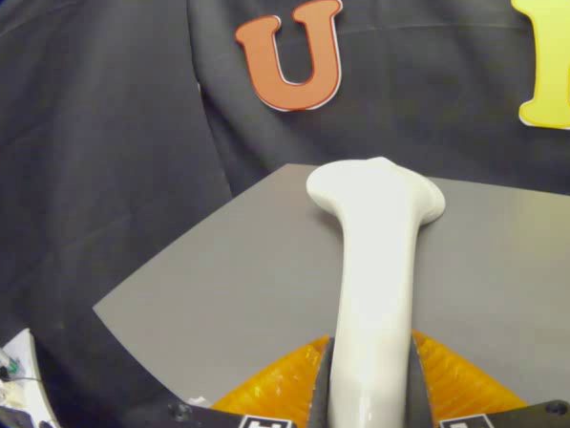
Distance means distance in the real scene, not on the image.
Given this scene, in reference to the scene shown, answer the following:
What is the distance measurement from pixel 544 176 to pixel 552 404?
22.15 inches

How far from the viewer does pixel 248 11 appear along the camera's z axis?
569 mm

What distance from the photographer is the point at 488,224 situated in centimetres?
20.9

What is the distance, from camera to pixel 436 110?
0.48 metres

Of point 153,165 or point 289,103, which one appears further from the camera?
point 153,165

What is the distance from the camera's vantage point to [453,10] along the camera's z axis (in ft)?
1.15

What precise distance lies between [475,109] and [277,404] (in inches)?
22.17

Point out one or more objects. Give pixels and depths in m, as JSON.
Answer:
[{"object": "grey counter", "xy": [567, 300], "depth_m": 0.121}]

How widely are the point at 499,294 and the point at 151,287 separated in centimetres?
26.8

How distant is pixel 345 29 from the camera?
484 millimetres

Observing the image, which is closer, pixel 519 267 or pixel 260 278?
pixel 519 267

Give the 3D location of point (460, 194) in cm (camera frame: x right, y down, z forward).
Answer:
(16.3, -2.2, 25.4)

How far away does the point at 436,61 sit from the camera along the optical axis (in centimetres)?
42.7

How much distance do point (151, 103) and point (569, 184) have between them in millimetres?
961

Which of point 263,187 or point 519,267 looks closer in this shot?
point 519,267

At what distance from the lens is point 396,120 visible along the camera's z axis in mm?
540

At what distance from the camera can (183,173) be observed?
79.6cm

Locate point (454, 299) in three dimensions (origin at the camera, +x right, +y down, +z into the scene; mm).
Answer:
(100, 61, 159)
